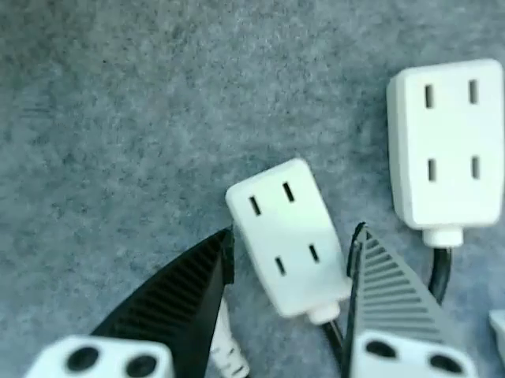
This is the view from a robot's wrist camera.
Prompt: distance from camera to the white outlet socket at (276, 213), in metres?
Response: 0.122 metres

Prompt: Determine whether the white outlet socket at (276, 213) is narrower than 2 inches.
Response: Yes

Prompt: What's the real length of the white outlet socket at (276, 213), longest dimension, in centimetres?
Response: 5.9 centimetres

